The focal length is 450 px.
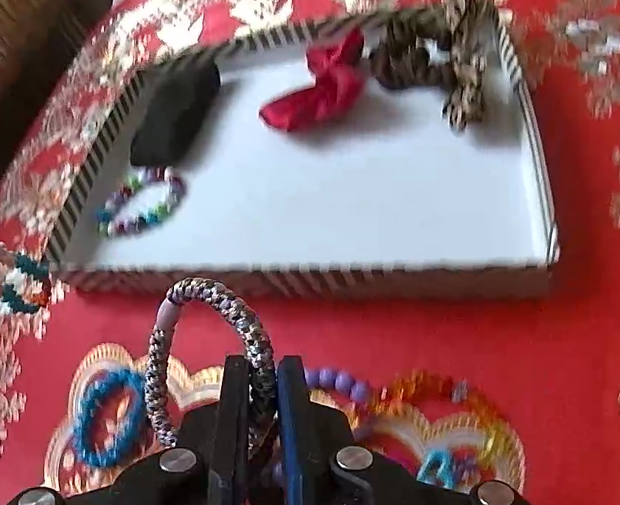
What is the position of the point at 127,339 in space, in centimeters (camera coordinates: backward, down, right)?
(-27.9, 5.8, -11.9)

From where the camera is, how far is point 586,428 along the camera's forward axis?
0.172 metres

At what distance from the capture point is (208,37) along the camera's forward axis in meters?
0.445

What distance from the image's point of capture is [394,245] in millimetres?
253

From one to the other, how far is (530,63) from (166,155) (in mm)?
288

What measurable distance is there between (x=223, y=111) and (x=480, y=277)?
10.23 inches

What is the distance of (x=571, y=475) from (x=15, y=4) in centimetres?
87.8

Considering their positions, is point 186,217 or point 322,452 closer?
point 322,452

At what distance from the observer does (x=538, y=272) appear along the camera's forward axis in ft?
0.615

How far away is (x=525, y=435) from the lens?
0.181 metres

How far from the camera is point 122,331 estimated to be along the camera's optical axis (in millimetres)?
284

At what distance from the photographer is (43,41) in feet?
2.044

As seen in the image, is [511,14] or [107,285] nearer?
[107,285]

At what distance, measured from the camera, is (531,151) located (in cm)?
22.9

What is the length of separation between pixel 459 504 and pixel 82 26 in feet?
2.931

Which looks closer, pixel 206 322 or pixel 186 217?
pixel 206 322

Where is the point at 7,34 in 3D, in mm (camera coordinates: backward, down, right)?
(-552, -360, -477)

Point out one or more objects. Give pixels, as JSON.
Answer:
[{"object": "silver braided bracelet", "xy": [209, 315]}, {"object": "orange bead bracelet", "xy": [433, 389]}, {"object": "blue bead bracelet", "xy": [105, 418]}]
